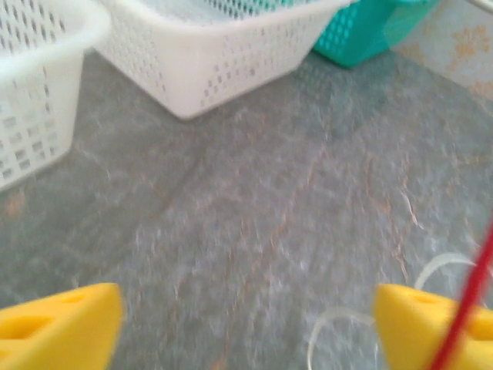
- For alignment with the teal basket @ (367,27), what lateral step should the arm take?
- Right: 14.7cm.
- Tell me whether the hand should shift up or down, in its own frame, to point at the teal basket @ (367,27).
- Up.
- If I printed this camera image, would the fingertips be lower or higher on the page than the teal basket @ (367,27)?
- Lower.
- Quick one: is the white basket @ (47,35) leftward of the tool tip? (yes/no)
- Yes.
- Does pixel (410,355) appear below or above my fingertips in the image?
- Below.
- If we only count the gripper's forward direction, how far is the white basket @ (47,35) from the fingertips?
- 15.3cm.
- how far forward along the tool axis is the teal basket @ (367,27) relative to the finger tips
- 35.3cm.
